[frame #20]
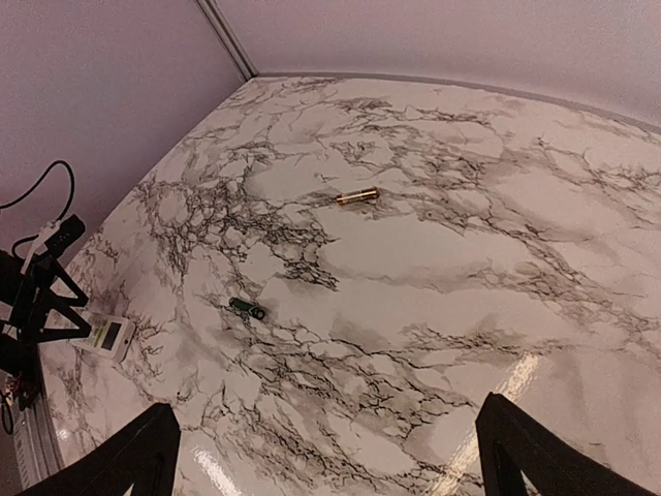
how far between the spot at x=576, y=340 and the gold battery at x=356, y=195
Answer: 0.246 m
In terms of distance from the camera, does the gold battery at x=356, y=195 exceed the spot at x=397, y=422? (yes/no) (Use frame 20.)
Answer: yes
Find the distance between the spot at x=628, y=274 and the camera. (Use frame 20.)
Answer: 0.204 m
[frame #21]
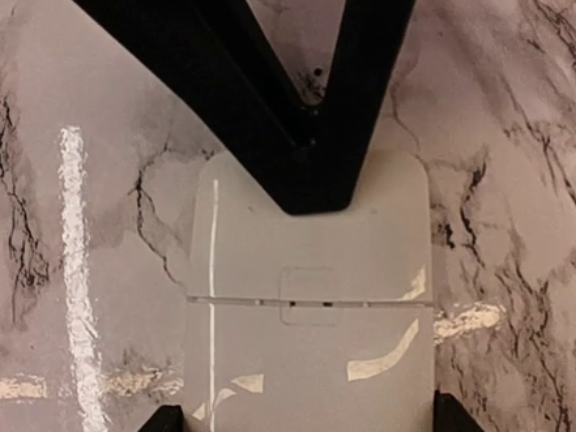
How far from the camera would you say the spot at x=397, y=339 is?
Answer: 0.092 m
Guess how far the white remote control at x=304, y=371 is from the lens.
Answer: 0.090 m
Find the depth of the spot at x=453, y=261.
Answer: 0.116 m
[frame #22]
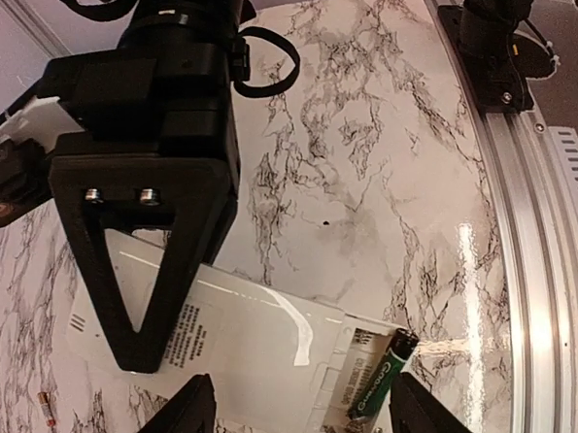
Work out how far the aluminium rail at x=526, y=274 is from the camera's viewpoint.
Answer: 0.220 m
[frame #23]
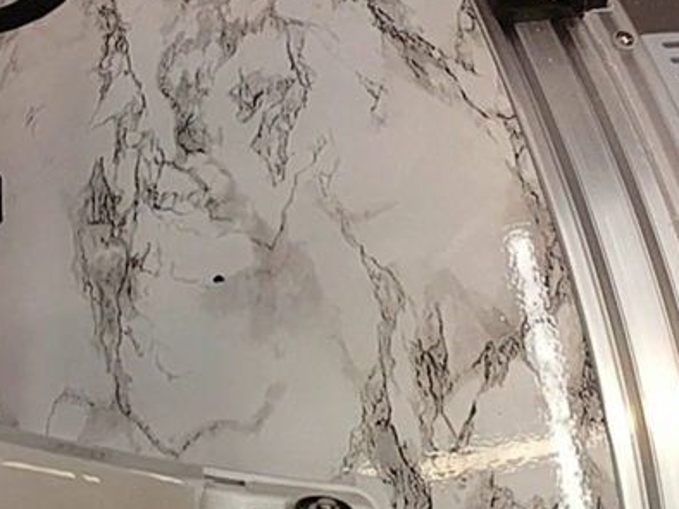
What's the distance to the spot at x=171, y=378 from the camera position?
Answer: 0.241 m
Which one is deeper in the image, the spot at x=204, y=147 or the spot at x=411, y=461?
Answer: the spot at x=204, y=147
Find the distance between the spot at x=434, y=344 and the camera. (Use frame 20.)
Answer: 0.246 m
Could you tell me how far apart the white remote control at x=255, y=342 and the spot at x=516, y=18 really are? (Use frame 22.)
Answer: 0.352 m
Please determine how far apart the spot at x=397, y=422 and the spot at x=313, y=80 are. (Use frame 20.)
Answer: 0.574 m
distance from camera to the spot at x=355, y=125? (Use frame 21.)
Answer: 0.082 m
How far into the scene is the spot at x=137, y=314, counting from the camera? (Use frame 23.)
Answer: 0.254 m
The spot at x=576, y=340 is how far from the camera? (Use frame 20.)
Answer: 0.199 m
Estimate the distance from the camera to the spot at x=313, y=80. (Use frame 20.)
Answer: 0.603 m
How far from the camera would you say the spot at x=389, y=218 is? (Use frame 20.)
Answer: 0.336 m
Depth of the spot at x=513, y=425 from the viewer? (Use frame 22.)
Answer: 0.176 m
